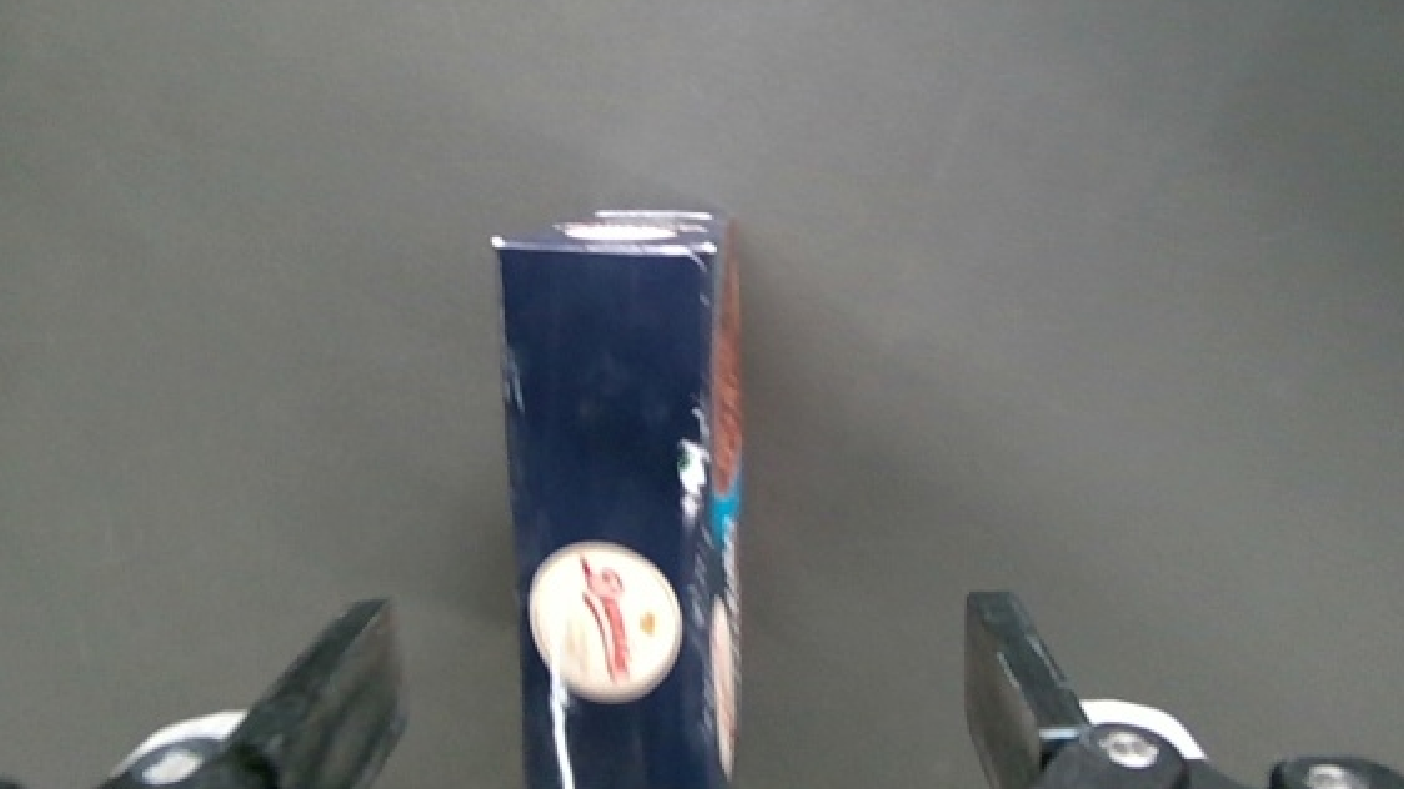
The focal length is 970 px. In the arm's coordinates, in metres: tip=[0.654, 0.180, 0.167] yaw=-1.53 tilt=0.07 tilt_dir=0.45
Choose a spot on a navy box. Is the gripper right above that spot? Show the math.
Navy box: pixel (620, 298)
Spot straight below the gripper: (692, 517)
Gap right in the picture: about -0.013 m
Gap up in the picture: about 0.047 m
Picture right, in the arm's axes = (cos(yaw), sin(yaw)) = (cos(-1.53), sin(-1.53)) = (0.041, -0.999)
Picture up, in the arm's axes = (-sin(yaw), cos(yaw)) = (0.999, 0.041)
Move = gap right * picture right + gap up * picture up = -0.013 * (0.041, -0.999) + 0.047 * (0.999, 0.041) = (0.046, 0.015) m
Target = tip + move = (0.654, 0.180) + (0.046, 0.015) = (0.700, 0.195) m
Distance to move = sqrt(0.046^2 + 0.015^2) = 0.048 m
Lined up (within 0.02 m)? 0.048 >= 0.02, so no
